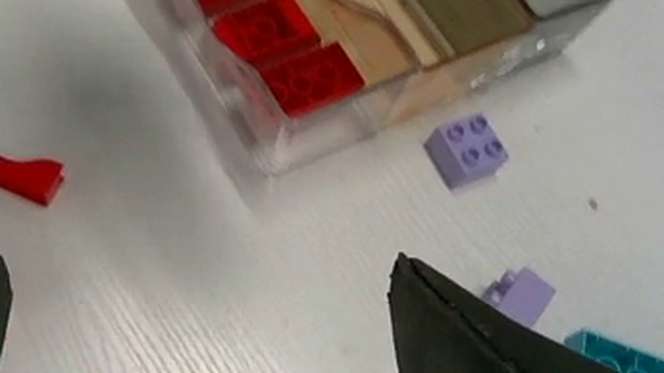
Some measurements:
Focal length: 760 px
Which side of the image centre is crowded by the lilac brick at (466, 150), left or right?
=> Right.
To bring the lilac brick at (466, 150) to the middle of the view, should the viewport pan left or right?
=> Right.
